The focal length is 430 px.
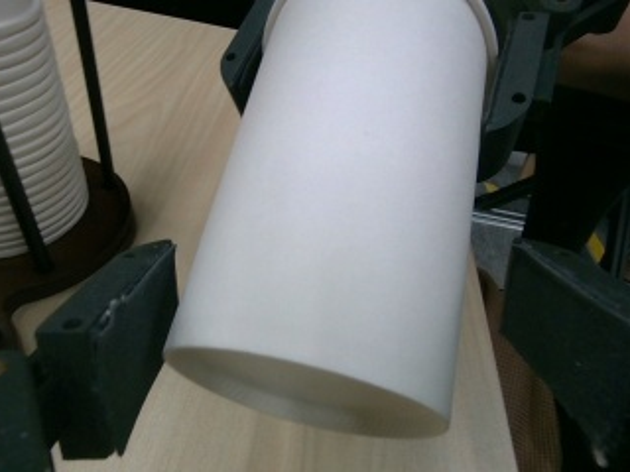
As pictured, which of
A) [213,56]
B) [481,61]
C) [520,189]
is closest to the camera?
[481,61]

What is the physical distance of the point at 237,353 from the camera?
69 millimetres

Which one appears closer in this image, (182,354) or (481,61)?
(182,354)

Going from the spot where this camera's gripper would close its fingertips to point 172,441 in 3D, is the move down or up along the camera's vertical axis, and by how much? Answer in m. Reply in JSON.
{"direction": "down", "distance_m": 0.071}

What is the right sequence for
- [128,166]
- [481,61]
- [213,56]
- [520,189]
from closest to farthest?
[481,61]
[128,166]
[213,56]
[520,189]

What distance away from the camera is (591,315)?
70 mm

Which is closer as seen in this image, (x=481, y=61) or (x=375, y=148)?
(x=375, y=148)

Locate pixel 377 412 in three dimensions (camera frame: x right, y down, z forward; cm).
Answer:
(1.2, 3.3, 8.0)

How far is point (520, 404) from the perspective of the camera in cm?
25.9

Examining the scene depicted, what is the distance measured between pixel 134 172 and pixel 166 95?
10.6 cm

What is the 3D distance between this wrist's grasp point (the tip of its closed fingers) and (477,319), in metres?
0.148

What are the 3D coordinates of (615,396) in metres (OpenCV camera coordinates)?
(0.045, 0.024, 0.065)

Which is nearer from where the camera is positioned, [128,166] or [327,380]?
[327,380]

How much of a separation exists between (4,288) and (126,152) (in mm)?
129

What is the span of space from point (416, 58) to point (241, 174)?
43mm

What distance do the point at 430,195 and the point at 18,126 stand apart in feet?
0.536

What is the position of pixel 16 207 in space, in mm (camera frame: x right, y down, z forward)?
(-117, -11, 162)

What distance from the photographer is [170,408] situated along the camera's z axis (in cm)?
16.8

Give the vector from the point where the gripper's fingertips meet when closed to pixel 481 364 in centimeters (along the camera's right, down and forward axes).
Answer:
(7.5, 5.5, 9.6)

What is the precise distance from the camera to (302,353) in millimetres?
66

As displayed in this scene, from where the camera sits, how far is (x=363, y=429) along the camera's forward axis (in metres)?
0.094

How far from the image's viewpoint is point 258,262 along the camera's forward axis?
0.241ft

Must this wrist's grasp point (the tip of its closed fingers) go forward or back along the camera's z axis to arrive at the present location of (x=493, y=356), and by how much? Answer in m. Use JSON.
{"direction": "forward", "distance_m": 0.101}

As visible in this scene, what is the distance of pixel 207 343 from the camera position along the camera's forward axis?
0.071 m

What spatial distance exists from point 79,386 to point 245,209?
40mm

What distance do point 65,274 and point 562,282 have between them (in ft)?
0.647

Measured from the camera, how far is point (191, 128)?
31.5 centimetres
